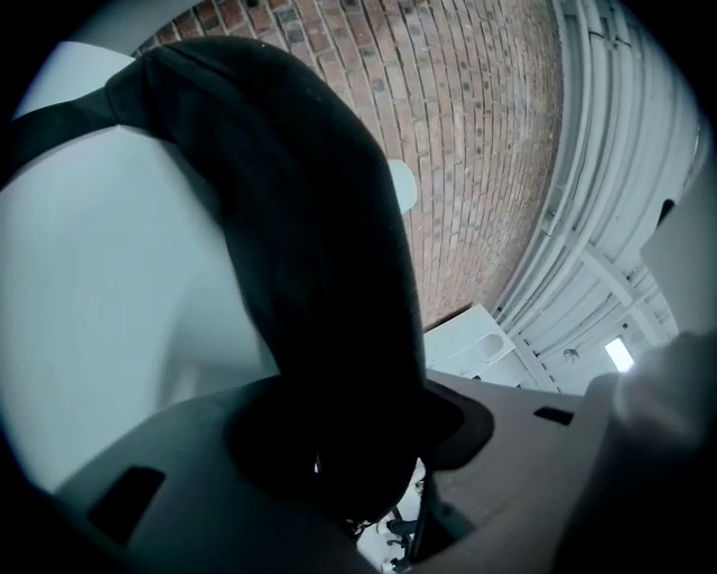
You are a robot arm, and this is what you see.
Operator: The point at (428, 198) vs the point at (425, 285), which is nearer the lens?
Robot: The point at (428, 198)
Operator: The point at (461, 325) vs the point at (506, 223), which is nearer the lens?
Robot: The point at (506, 223)
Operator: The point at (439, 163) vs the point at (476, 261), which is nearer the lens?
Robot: The point at (439, 163)
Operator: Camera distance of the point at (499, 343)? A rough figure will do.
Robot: About 49 inches
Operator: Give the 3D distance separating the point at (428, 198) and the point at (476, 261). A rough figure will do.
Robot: About 30 inches
